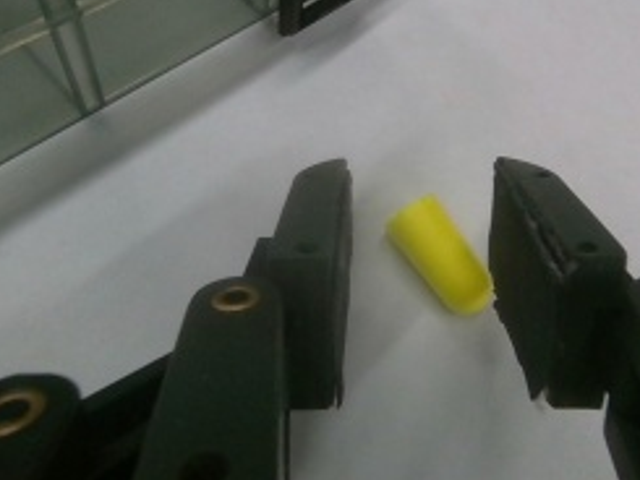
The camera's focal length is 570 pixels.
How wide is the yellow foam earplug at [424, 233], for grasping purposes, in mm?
11 mm
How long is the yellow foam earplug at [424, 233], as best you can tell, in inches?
1.0 in
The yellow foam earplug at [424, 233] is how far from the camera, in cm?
11.3 cm
